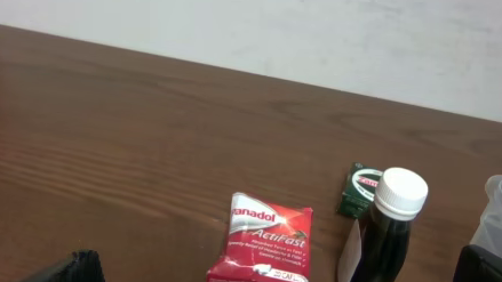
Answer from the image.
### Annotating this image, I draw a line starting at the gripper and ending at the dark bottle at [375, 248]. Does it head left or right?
Right

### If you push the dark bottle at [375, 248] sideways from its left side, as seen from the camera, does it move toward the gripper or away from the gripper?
Away from the gripper

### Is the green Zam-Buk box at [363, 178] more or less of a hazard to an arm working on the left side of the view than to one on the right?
Less

